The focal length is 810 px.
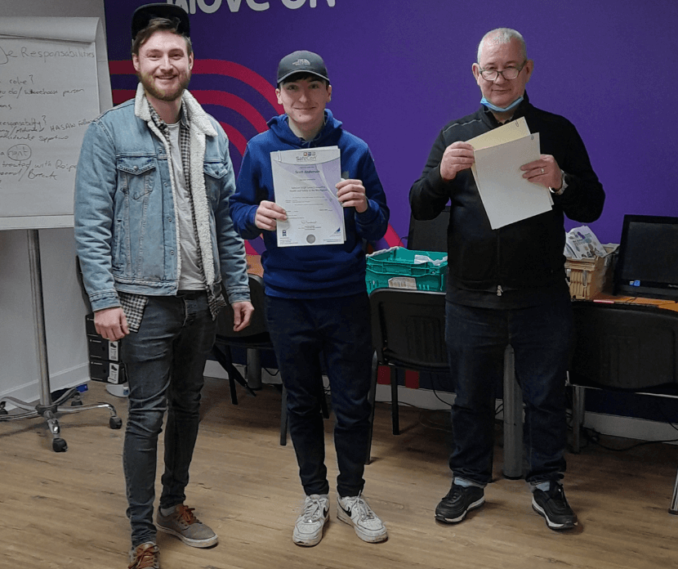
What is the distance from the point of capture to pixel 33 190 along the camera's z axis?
390cm

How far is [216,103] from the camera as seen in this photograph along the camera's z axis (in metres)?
4.69

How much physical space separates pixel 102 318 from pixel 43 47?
2.06 metres

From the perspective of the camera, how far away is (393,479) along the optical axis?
3.37m

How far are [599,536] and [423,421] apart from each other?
1359 mm

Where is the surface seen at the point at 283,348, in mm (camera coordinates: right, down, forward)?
(-184, 211, 2681)

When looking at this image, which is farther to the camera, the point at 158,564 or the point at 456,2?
the point at 456,2

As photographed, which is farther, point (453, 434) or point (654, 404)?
point (654, 404)

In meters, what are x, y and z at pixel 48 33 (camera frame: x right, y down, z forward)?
(-1.39, -1.20, 3.89)

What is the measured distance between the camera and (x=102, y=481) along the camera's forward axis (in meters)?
3.39

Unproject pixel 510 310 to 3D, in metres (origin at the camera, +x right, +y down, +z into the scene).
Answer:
(0.58, 0.09, 2.77)

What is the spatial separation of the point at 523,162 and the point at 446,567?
1.34 meters

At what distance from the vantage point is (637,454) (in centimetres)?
362

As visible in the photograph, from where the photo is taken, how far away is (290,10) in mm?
4370

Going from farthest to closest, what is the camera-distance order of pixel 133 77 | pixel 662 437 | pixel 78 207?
pixel 133 77
pixel 662 437
pixel 78 207

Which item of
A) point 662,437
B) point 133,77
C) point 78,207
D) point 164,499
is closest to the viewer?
point 78,207

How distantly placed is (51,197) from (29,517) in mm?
1587

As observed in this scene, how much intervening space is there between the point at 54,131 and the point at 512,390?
2462mm

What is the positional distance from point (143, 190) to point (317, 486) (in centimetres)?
120

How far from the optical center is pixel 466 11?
3916mm

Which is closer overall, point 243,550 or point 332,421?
point 243,550

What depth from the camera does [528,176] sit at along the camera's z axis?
2.61 metres

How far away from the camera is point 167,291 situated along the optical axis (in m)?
2.44
